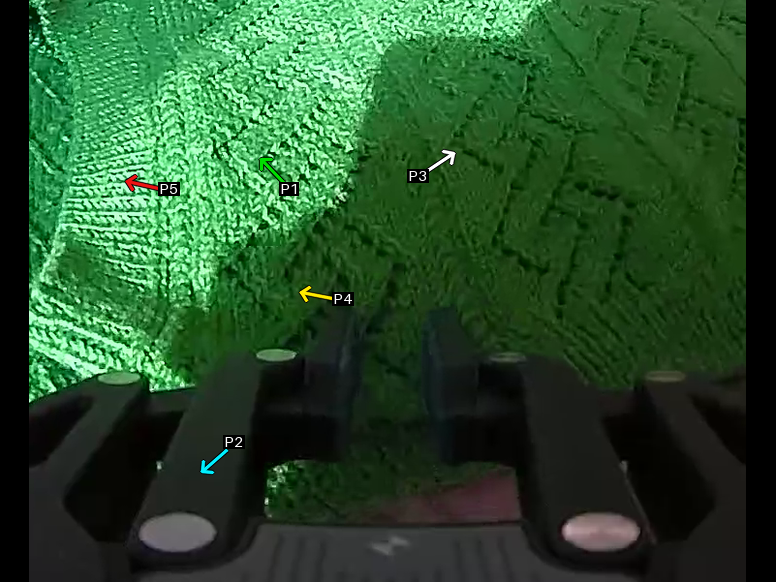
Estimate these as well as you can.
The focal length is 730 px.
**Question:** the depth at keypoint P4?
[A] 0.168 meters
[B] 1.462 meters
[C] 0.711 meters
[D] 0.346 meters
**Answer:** A

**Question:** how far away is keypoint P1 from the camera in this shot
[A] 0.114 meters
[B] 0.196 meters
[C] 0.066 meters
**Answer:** B

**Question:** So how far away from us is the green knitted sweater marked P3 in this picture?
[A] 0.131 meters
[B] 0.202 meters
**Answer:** B

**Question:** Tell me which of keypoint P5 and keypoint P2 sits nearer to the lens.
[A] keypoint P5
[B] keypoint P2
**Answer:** B

